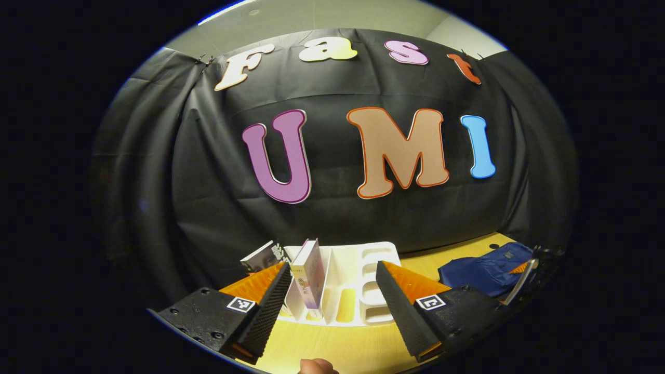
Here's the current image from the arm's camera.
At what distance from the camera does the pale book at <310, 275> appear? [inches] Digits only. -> 12.8
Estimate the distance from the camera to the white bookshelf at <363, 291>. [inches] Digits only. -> 11.7
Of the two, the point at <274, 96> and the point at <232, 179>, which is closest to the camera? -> point at <274, 96>
